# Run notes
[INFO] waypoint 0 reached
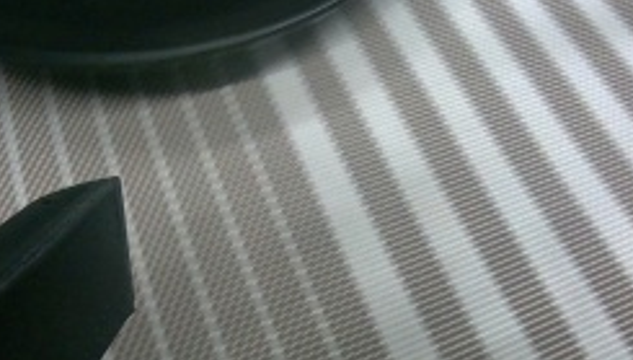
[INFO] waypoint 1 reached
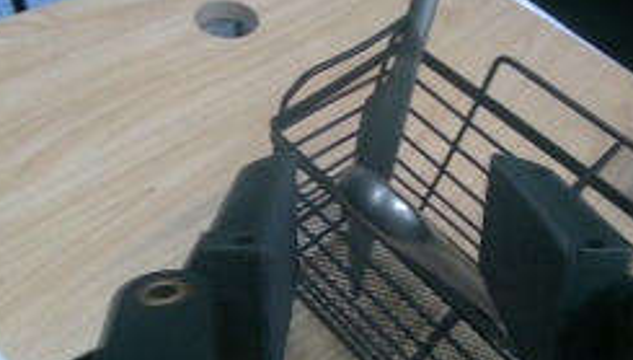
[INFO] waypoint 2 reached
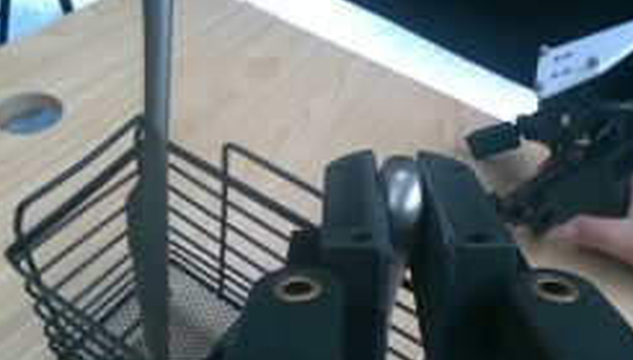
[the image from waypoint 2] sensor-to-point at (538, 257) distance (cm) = 39.9
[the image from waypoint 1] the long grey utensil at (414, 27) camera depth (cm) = 23.6
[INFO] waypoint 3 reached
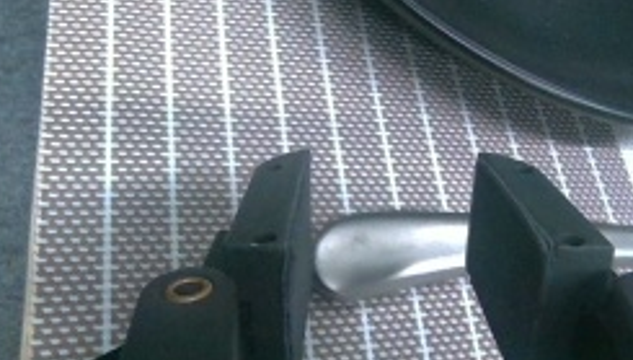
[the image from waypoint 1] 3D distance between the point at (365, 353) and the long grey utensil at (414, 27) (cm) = 16.2
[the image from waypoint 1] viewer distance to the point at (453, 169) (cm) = 38.1
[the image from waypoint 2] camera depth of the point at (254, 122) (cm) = 46.4
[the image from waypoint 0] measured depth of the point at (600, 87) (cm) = 17.7
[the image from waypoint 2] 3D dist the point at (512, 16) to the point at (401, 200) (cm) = 131.7
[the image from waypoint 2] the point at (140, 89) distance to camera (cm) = 47.8
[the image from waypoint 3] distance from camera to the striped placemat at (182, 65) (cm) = 13.3
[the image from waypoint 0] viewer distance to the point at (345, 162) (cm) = 16.4
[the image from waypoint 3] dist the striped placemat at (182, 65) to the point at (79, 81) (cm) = 2.3
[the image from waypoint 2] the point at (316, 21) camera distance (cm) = 160.6
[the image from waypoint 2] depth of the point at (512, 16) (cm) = 127.9
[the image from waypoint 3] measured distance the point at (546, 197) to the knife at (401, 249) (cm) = 4.4
